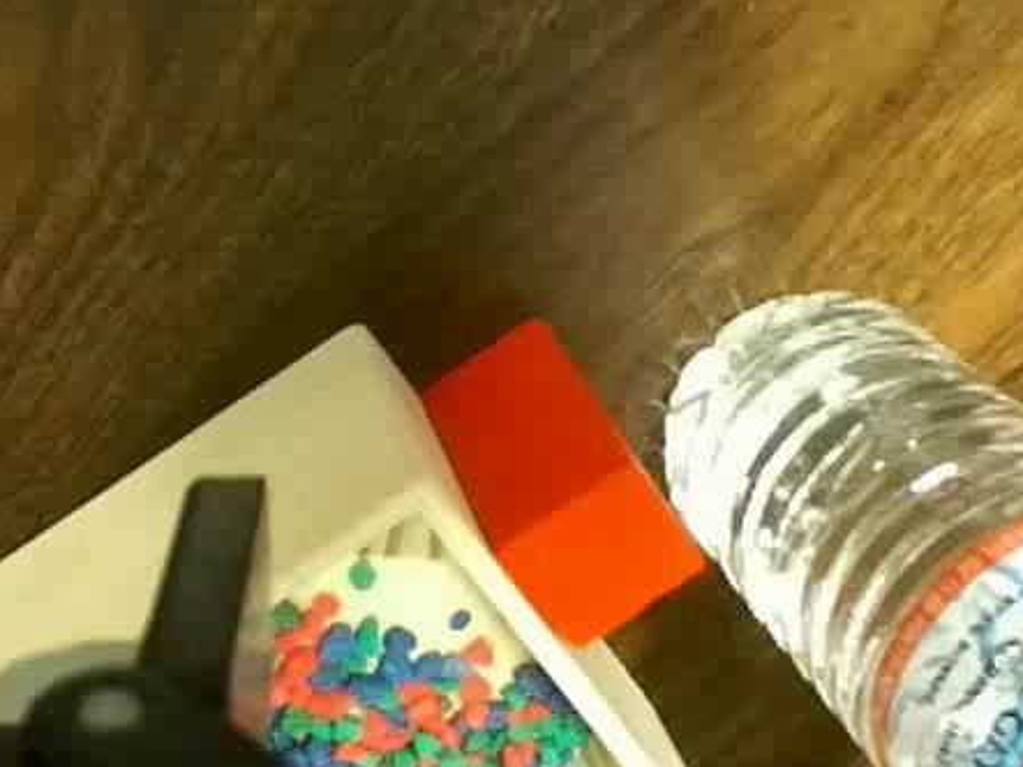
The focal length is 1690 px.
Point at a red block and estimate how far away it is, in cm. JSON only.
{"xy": [562, 481], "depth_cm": 30.1}
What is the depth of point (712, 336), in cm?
35.8
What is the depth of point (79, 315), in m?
0.324
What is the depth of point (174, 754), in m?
0.109
